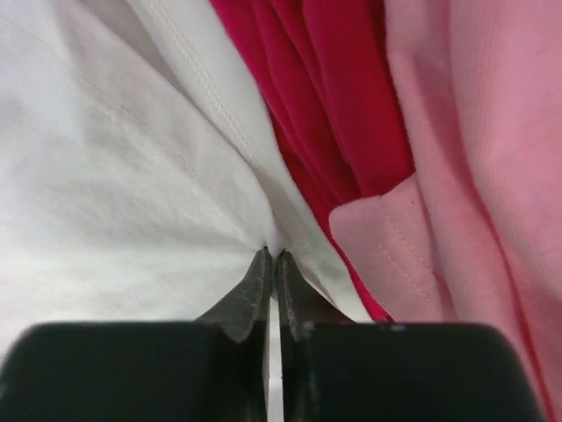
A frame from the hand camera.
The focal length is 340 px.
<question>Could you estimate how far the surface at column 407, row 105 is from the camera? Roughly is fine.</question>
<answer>Somewhere near 0.07 metres.</answer>
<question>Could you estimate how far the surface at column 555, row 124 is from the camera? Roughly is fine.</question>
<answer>Somewhere near 0.06 metres.</answer>
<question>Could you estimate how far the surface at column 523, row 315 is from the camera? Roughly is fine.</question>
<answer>Somewhere near 0.08 metres.</answer>
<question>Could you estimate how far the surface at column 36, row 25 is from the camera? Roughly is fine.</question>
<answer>Somewhere near 0.12 metres.</answer>
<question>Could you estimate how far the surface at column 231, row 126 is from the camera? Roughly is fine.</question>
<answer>Somewhere near 0.13 metres.</answer>
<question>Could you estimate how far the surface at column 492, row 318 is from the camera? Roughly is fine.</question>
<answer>Somewhere near 0.08 metres.</answer>
